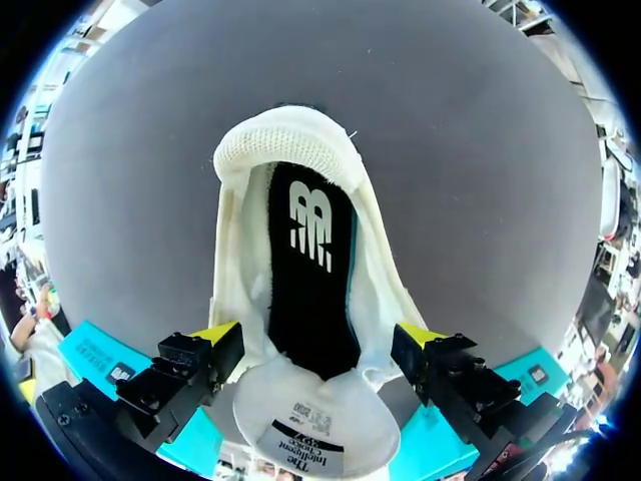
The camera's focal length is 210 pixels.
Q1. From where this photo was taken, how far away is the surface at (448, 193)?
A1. 16.6 centimeters.

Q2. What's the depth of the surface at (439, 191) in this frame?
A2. 16.6 centimeters.

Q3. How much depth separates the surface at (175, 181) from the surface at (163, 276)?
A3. 3.0 centimeters.

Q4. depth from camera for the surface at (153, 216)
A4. 17.9 centimeters.

